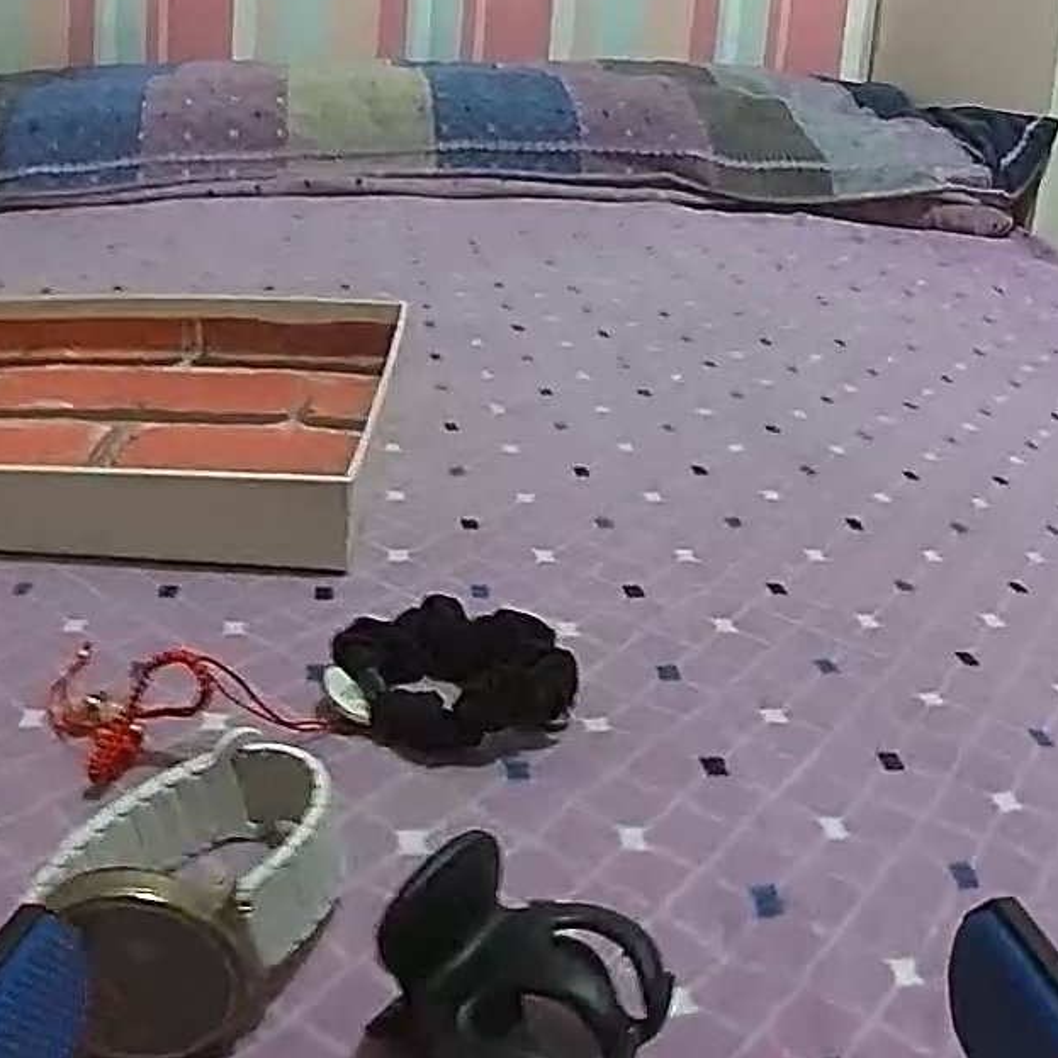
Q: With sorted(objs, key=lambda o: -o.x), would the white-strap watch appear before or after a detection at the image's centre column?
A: after
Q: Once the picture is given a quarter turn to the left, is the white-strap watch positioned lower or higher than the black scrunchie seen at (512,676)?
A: lower
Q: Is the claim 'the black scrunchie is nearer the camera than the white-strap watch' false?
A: yes
